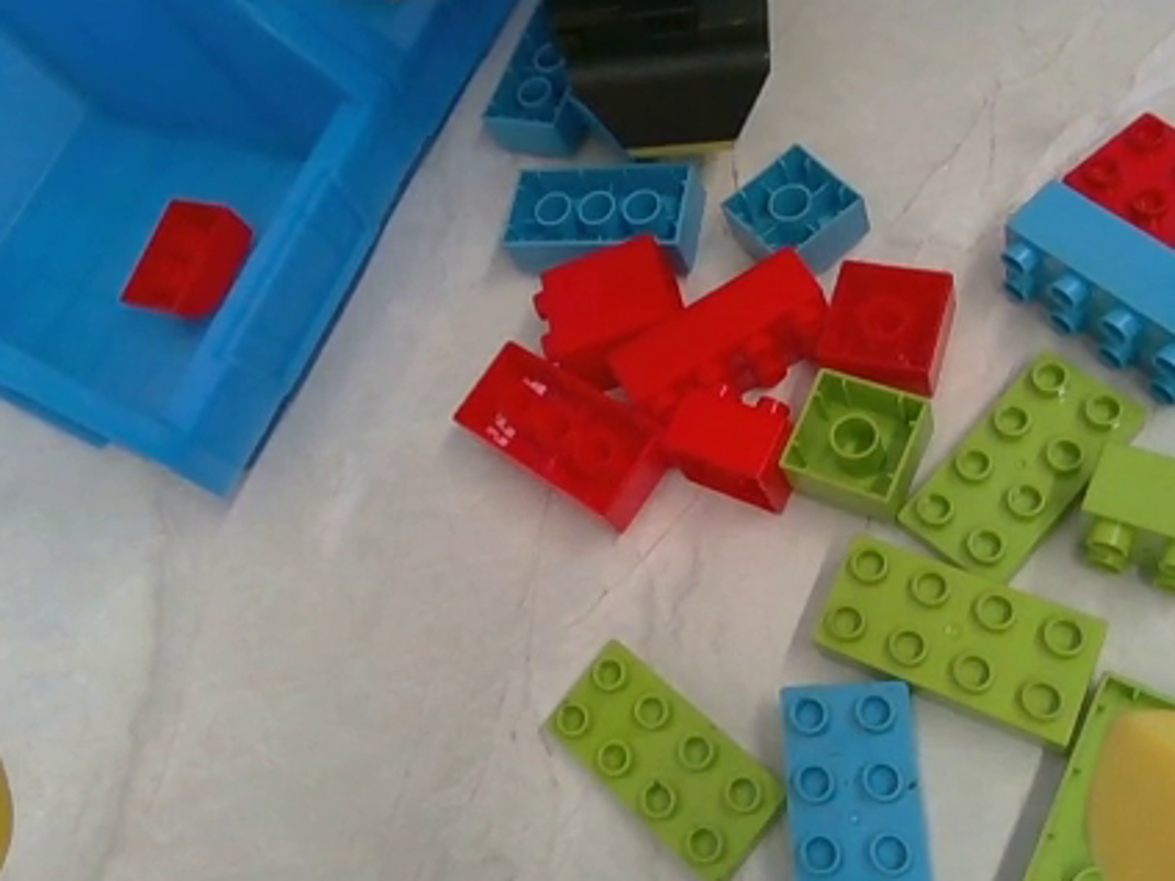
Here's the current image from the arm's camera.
Say someone nudges the green lego at (1018, 469) straight away from the middle of the picture. Would it slide right or left?
=> Right
Which vertical edge of the picture, left or right, is nearest to the lime green brick at (1159, 511)?
=> Right
If the photo were rotated 360 degrees, which side would the lime green brick at (1159, 511) end up on, left or right?
=> Right
